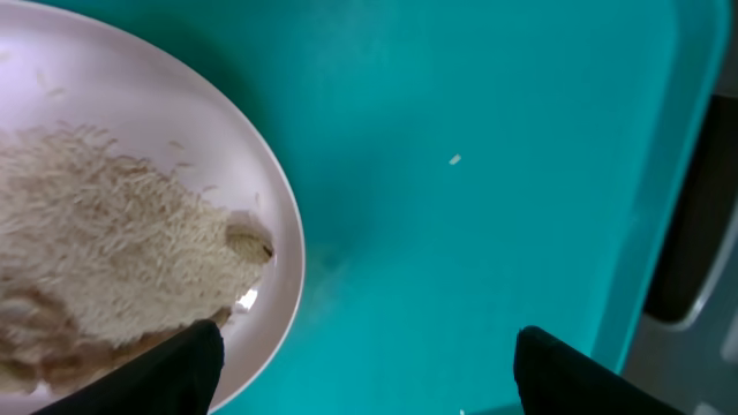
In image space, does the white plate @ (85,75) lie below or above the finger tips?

above

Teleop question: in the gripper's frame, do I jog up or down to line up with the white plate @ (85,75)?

up

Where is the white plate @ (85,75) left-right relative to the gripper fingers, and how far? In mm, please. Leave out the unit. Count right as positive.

-101

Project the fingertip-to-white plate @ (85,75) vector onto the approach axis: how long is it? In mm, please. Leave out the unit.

69

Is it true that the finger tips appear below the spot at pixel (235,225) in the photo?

yes

